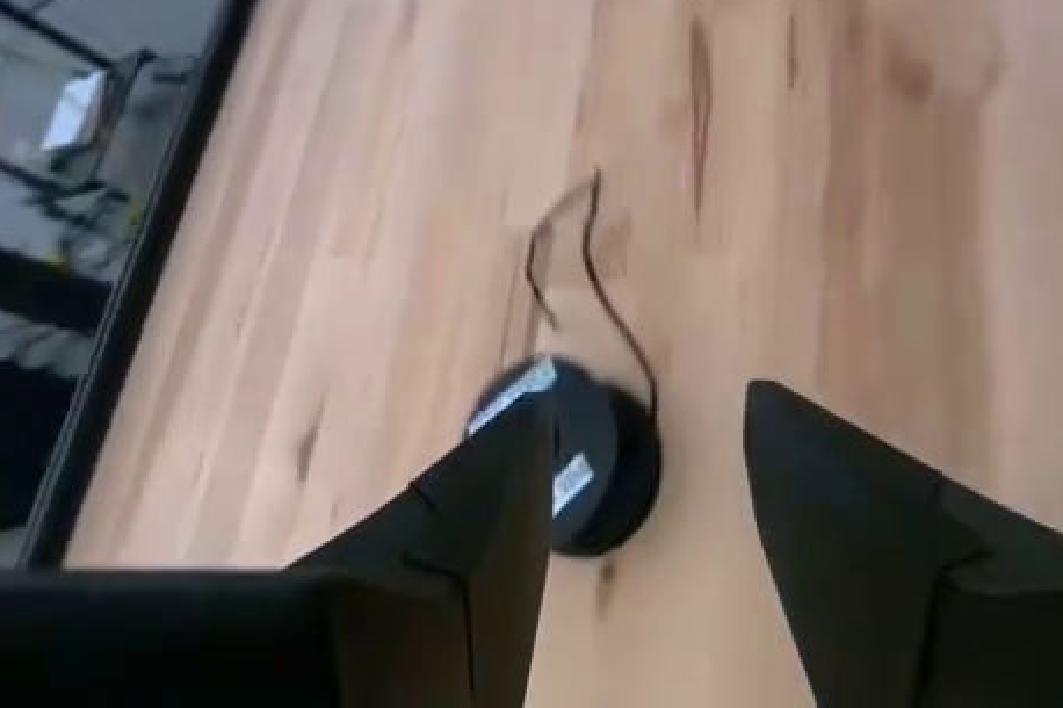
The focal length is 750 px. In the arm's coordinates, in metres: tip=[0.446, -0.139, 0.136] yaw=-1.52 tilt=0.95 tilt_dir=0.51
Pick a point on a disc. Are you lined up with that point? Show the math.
Disc: pixel (588, 481)
Where the gripper would land, going straight down: (877, 552)
Error right in the image ~ -0.084 m
Error up in the image ~ 0.026 m
Image right, in the arm's axes = (cos(yaw), sin(yaw)) = (cos(-1.52), sin(-1.52)) = (0.051, -0.999)
Image up, in the arm's axes = (-sin(yaw), cos(yaw)) = (0.999, 0.051)
Move = error right * image right + error up * image up = -0.084 * (0.051, -0.999) + 0.026 * (0.999, 0.051) = (0.022, 0.085) m
Target = tip + move = (0.446, -0.139) + (0.022, 0.085) = (0.468, -0.054) m
Length of the move = sqrt(0.022**2 + 0.085**2) = 0.088 m
Lined up (within 0.02 m)? 0.088 >= 0.02, so no
